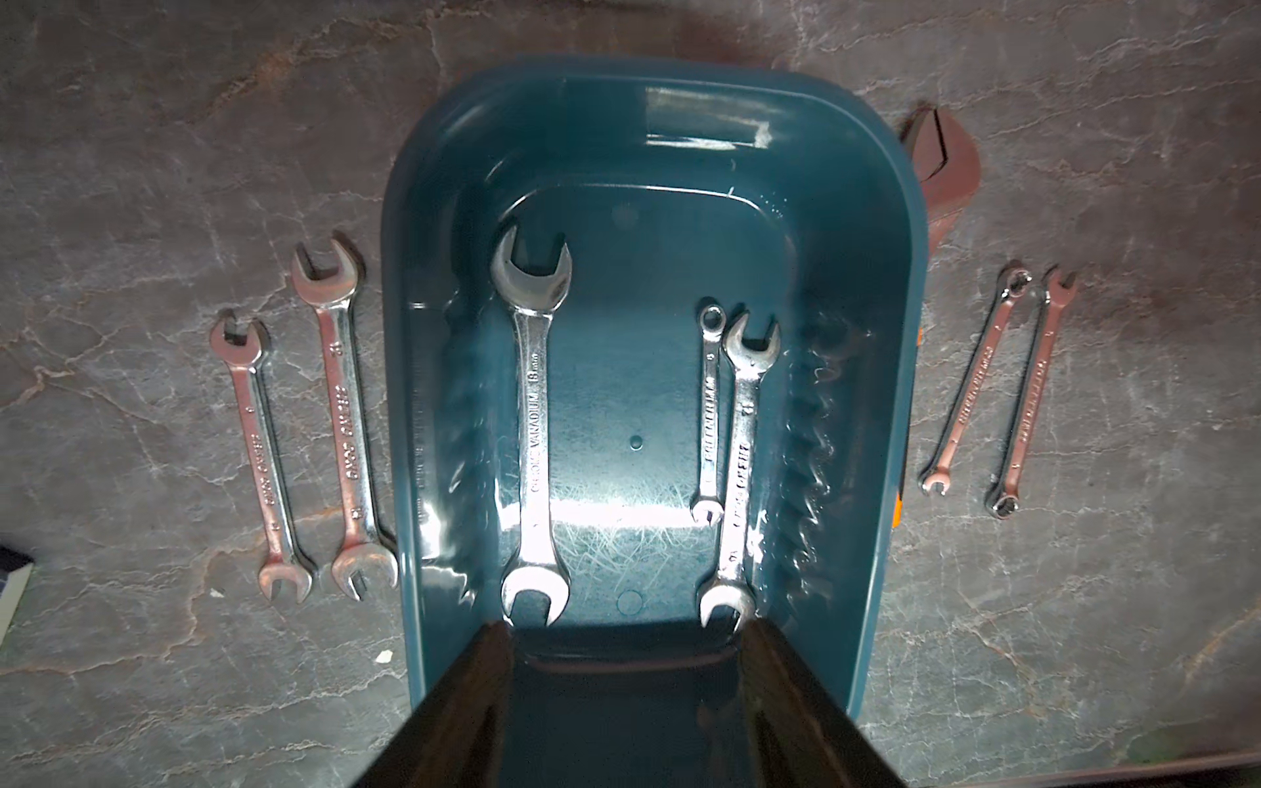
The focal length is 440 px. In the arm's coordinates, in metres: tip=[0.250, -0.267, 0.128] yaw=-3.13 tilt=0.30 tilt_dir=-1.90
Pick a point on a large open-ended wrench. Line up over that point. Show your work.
Large open-ended wrench: pixel (535, 422)
Where the gripper would land: (601, 459)
Offset right in the picture ≈ -0.030 m
Offset up in the picture ≈ 0.018 m
Picture right, in the arm's axes = (cos(yaw), sin(yaw)) = (cos(-3.13), sin(-3.13)) = (-1.000, -0.012)
Picture up, in the arm's axes = (-sin(yaw), cos(yaw)) = (0.012, -1.000)
Move = offset right × picture right + offset up × picture up = -0.030 × (-1.000, -0.012) + 0.018 × (0.012, -1.000) = (0.030, -0.018) m
New position = tip + move = (0.250, -0.267) + (0.030, -0.018) = (0.280, -0.285) m
Distance to move = √(0.030² + (-0.018)²) = 0.035 m
Lined up already (within 0.02 m)? 0.035 ≥ 0.02, so no
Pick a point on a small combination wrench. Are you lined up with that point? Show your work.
Small combination wrench: pixel (710, 416)
Where the gripper would land: (601, 459)
Offset right in the picture ≈ 0.050 m
Offset up in the picture ≈ 0.018 m
Picture right, in the arm's axes = (cos(yaw), sin(yaw)) = (cos(-3.13), sin(-3.13)) = (-1.000, -0.012)
Picture up, in the arm's axes = (-sin(yaw), cos(yaw)) = (0.012, -1.000)
Move = offset right × picture right + offset up × picture up = 0.050 × (-1.000, -0.012) + 0.018 × (0.012, -1.000) = (-0.050, -0.019) m
New position = tip + move = (0.250, -0.267) + (-0.050, -0.019) = (0.200, -0.286) m
Distance to move = √((-0.050)² + (-0.019)²) = 0.053 m
Lined up (within 0.02 m)? 0.053 ≥ 0.02, so no
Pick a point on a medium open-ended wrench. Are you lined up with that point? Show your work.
Medium open-ended wrench: pixel (739, 470)
Where the gripper would land: (601, 459)
Offset right in the picture ≈ 0.065 m
Offset up in the picture ≈ -0.007 m
Picture right, in the arm's axes = (cos(yaw), sin(yaw)) = (cos(-3.13), sin(-3.13)) = (-1.000, -0.012)
Picture up, in the arm's axes = (-sin(yaw), cos(yaw)) = (0.012, -1.000)
Move = offset right × picture right + offset up × picture up = 0.065 × (-1.000, -0.012) + (-0.007) × (0.012, -1.000) = (-0.065, 0.006) m
New position = tip + move = (0.250, -0.267) + (-0.065, 0.006) = (0.185, -0.261) m
Distance to move = √((-0.065)² + 0.006²) = 0.065 m
Lined up (within 0.02 m)? 0.065 ≥ 0.02, so no
